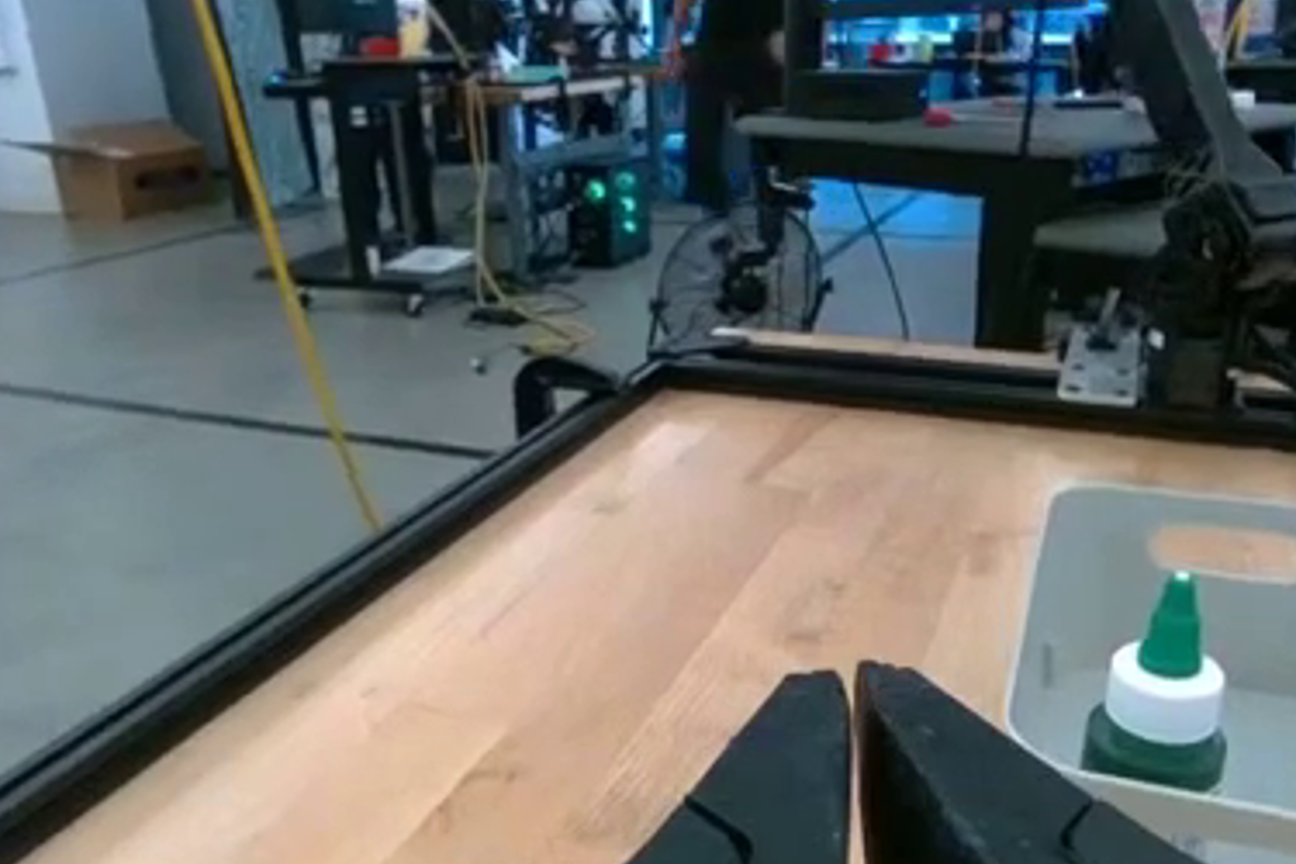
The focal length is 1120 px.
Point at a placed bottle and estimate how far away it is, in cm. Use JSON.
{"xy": [1156, 741], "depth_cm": 28.0}
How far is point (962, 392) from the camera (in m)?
0.767
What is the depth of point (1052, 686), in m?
0.454
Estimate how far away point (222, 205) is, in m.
5.681
